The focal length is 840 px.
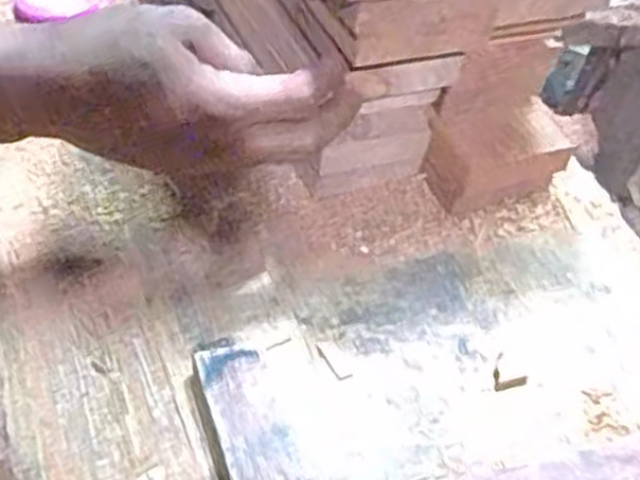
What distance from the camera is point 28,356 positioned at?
0.42 m

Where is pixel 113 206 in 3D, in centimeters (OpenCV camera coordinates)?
(-12.5, -2.0, 50.6)

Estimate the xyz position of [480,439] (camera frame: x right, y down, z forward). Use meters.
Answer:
(0.079, 0.099, 0.418)

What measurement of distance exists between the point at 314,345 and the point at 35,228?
0.18 m

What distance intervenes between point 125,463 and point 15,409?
0.201 feet

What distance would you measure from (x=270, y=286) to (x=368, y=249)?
0.07 metres

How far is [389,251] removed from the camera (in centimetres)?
50.2

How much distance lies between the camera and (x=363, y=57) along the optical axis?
408 millimetres

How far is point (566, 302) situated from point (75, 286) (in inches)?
11.03

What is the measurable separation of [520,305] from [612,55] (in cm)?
83.4

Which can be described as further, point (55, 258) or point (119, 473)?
point (55, 258)

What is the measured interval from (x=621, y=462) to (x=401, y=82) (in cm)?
22.3

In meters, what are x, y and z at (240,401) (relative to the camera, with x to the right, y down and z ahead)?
(-0.039, 0.078, 0.402)

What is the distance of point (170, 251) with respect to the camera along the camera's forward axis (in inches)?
19.05

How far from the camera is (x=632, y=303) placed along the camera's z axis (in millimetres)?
501

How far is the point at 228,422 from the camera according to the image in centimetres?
39.2

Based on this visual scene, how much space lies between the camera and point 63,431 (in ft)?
1.31

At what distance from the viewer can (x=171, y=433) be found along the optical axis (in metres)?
0.41

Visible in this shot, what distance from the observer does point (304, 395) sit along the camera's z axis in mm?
426
